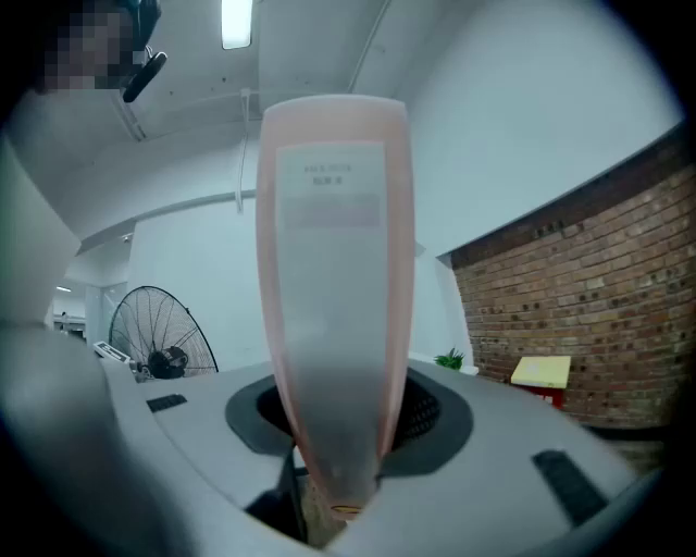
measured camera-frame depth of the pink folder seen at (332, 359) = 6 cm
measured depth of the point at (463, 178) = 87 cm
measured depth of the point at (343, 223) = 5 cm
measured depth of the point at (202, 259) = 87 cm
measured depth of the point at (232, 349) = 82 cm
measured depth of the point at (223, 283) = 88 cm
